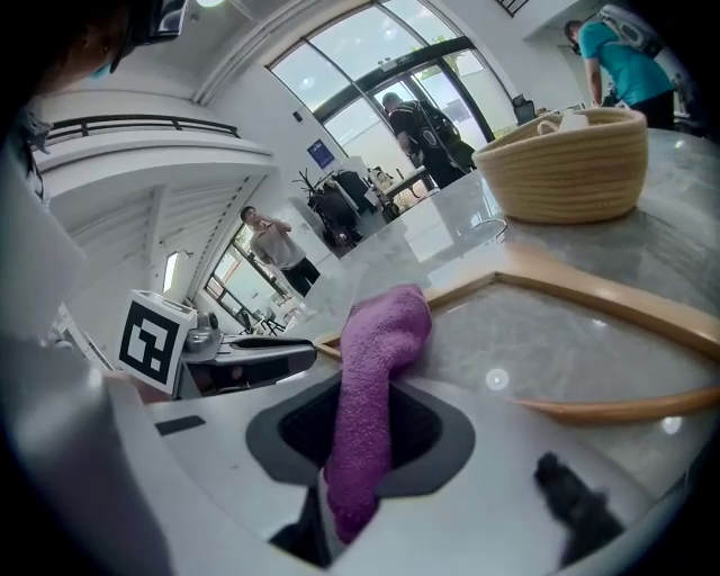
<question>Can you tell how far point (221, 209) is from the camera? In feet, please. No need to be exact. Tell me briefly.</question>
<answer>Roughly 9 ft from the viewpoint.</answer>
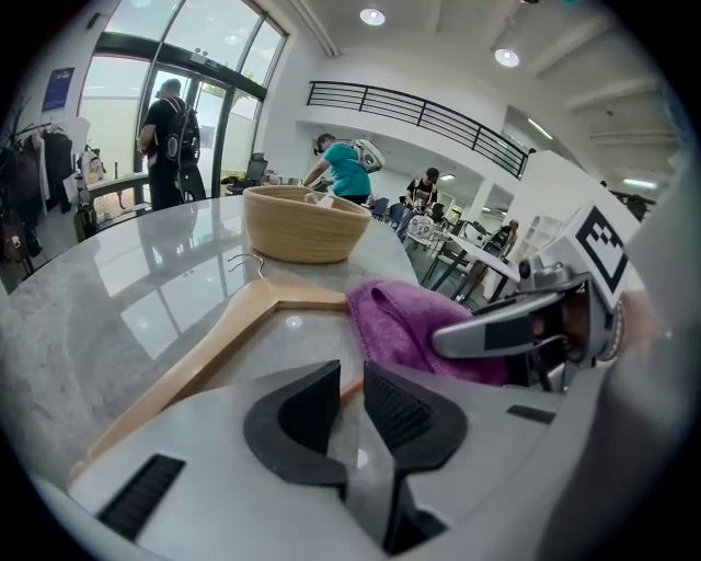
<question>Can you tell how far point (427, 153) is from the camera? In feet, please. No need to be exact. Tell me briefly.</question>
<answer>Roughly 11 ft from the viewpoint.</answer>
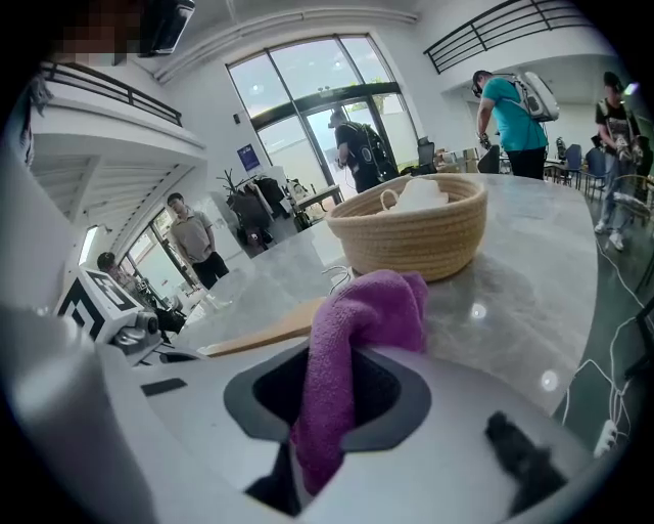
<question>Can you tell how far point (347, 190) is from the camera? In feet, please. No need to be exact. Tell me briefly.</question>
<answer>Roughly 11 ft from the viewpoint.</answer>
